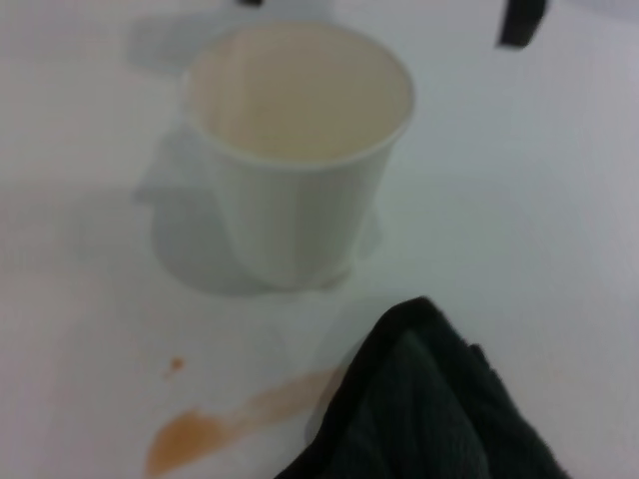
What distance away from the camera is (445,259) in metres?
0.25

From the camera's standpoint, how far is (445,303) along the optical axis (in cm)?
23.5

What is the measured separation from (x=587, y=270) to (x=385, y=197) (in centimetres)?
8.7

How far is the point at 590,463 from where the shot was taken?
0.20 meters

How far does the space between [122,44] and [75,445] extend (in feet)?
0.68

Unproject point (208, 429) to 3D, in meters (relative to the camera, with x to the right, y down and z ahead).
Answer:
(-0.034, 0.062, 0.201)

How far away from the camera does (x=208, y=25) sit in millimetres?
330

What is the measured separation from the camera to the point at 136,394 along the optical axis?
207mm

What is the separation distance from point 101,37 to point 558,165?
236 mm

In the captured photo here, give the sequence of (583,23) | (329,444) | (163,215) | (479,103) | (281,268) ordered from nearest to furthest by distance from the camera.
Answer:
(329,444)
(281,268)
(163,215)
(479,103)
(583,23)

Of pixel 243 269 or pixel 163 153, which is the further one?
pixel 163 153

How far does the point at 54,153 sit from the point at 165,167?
4.9 centimetres

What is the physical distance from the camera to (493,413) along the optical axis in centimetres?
20.0

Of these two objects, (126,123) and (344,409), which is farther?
(126,123)

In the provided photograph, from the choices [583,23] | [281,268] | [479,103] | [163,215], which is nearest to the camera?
[281,268]

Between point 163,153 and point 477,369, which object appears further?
point 163,153

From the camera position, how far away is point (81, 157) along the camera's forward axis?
0.881 ft

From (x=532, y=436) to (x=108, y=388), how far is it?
0.14m

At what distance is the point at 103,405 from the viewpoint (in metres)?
0.20

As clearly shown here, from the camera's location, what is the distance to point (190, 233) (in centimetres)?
24.8

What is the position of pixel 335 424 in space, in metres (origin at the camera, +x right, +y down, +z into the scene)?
(0.008, 0.060, 0.200)

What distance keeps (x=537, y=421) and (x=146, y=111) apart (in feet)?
0.70

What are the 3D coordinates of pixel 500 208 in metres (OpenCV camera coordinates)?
(0.082, -0.015, 0.265)
